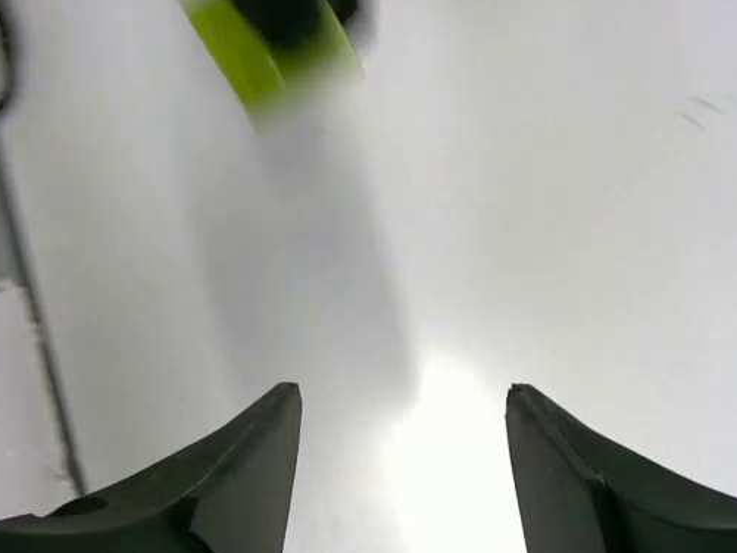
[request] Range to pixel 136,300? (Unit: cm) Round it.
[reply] Around 39 centimetres.
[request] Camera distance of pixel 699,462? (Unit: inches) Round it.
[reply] It's roughly 15 inches from the lens.
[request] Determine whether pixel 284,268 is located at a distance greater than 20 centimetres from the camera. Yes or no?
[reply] yes
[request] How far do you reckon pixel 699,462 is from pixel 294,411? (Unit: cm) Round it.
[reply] Looks like 36 centimetres.
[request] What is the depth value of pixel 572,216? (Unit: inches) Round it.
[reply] Close to 16 inches.
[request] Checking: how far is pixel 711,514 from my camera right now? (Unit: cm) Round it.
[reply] It's about 6 centimetres away.
